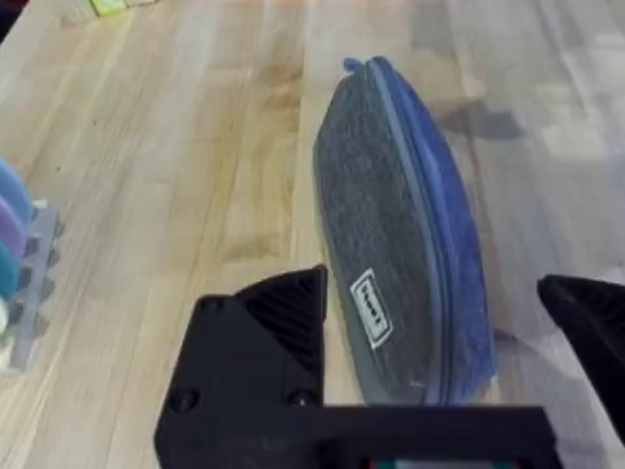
Between the surface at (143,95) and the bag at (405,235), the nearer to the camera turns out to be the bag at (405,235).
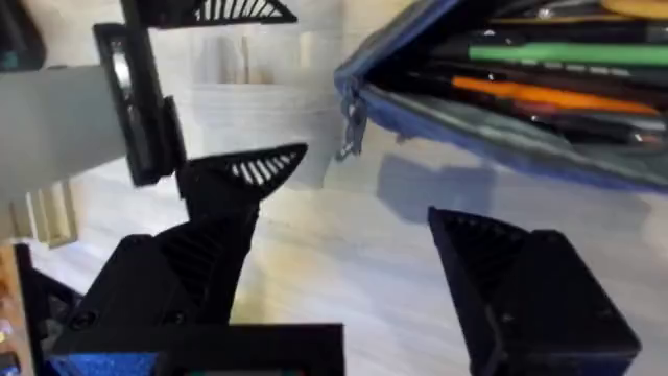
Between the pens at (565,53) and the surface at (114,179), the nearer to the camera turns out to be the pens at (565,53).
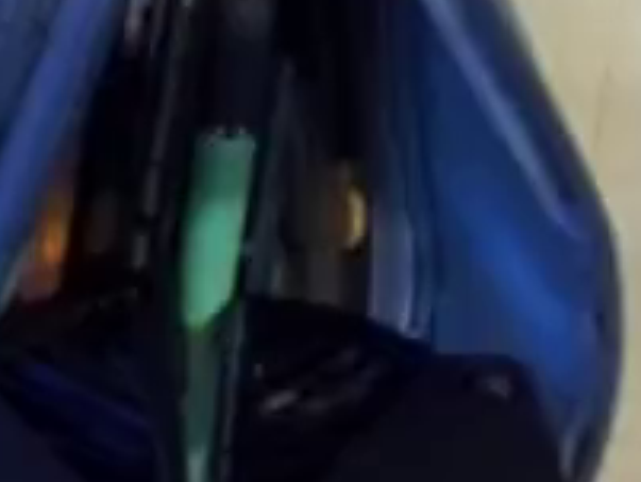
Between the surface at (582,346) and the surface at (336,346), the nearer to the camera turns out to be the surface at (336,346).
